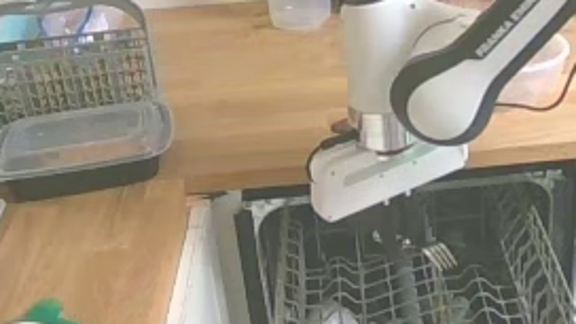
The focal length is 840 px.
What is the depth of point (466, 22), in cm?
88.2
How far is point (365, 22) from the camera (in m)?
0.88
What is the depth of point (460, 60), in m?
0.79
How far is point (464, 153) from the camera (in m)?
1.02
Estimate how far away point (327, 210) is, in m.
0.94
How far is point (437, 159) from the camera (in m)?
1.00
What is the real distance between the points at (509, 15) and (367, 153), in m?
0.27
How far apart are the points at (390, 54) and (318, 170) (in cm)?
15.9
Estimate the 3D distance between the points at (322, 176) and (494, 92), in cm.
24.4
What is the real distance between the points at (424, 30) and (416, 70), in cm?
9.8
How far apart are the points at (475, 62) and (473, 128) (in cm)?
6.7
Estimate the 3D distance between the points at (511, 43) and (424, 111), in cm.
10.5
